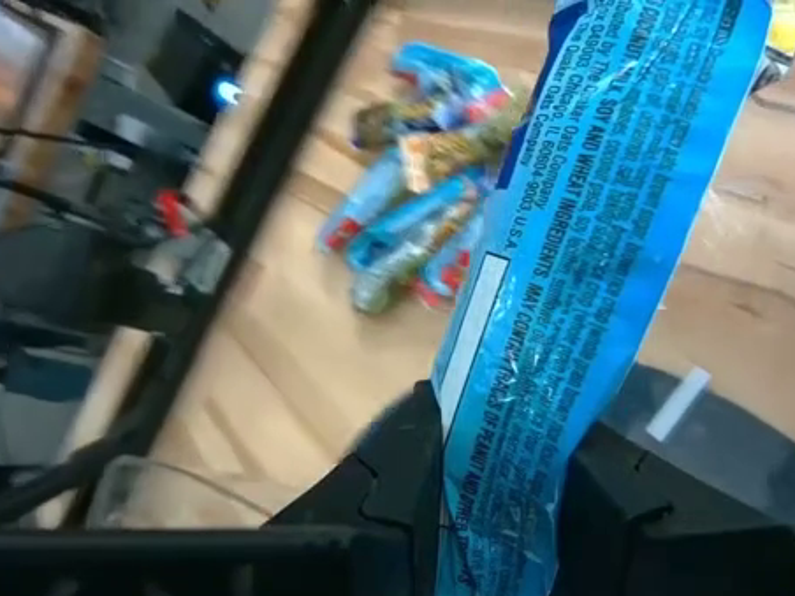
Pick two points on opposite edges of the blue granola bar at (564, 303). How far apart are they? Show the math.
Actual size: about 2.5 cm
Edge pixels: (471, 272), (645, 331)
Apparent size = sqrt((645 - 471)^2 + (331 - 272)^2) = 184 px
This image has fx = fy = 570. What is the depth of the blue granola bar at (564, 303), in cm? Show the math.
Distance from the camera = focal length * actual size / apparent size = 570 * 2.5 / 184 = 7.7 cm
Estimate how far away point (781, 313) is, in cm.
25.2
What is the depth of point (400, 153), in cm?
39.9
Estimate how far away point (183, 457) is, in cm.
53.0
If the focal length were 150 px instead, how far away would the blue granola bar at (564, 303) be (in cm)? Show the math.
Distance from the camera = focal length * actual size / apparent size = 150 * 2.5 / 184 = 2.0 cm
